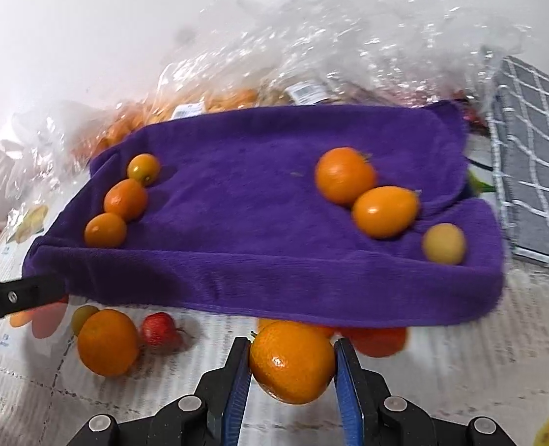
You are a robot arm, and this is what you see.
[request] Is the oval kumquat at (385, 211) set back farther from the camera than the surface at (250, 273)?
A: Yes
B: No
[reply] A
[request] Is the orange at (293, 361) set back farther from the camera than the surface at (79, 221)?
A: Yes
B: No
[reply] B
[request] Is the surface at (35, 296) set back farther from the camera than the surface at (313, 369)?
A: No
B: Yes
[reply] B
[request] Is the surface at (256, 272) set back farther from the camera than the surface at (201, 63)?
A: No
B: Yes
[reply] A
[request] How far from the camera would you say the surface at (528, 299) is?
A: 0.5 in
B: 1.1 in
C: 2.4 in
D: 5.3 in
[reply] D
